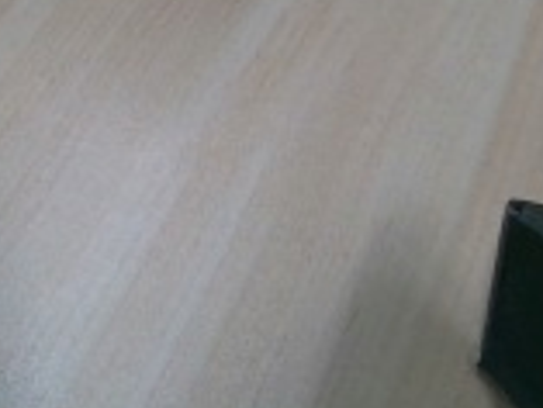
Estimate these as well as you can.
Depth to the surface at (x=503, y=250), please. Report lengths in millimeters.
About 89 millimeters from the camera.
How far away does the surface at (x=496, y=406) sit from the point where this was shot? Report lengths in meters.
0.108 meters or so.
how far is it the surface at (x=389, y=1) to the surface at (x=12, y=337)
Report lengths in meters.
The distance is about 0.089 meters.
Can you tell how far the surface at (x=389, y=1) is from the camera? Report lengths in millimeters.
About 141 millimeters.
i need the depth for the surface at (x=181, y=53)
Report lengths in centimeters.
It's 12.7 centimeters away.
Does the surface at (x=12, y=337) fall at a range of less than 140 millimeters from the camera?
yes
